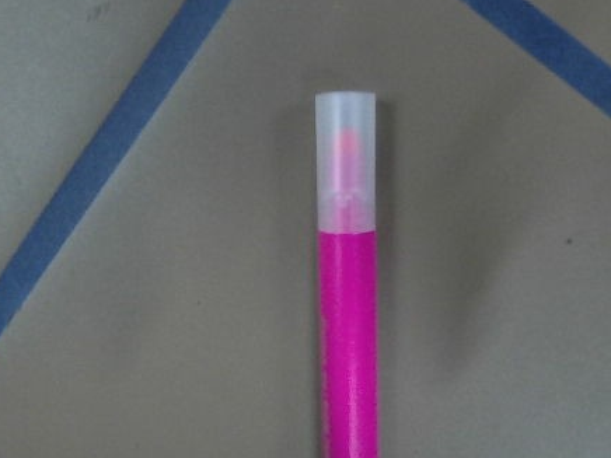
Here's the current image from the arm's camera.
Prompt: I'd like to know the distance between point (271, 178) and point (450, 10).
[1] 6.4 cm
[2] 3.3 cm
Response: 1

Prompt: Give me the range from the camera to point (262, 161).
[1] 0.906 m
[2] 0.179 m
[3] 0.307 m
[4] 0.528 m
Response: 2

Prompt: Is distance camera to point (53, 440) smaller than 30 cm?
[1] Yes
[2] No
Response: 1

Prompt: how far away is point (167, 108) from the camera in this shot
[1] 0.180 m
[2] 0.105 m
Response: 1

